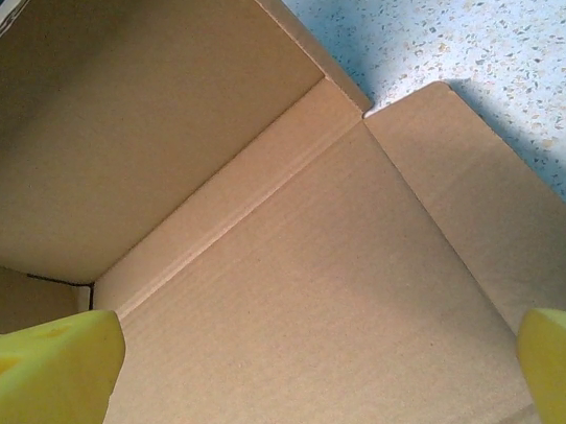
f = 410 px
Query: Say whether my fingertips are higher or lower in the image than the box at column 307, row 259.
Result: In the image, the fingertips appear lower than the box at column 307, row 259.
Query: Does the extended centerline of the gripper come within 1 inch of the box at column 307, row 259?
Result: no
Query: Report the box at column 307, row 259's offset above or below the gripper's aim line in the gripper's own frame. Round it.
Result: The gripper should go 7 centimetres down.
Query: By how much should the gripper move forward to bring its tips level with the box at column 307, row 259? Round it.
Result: That'd be 12 centimetres.
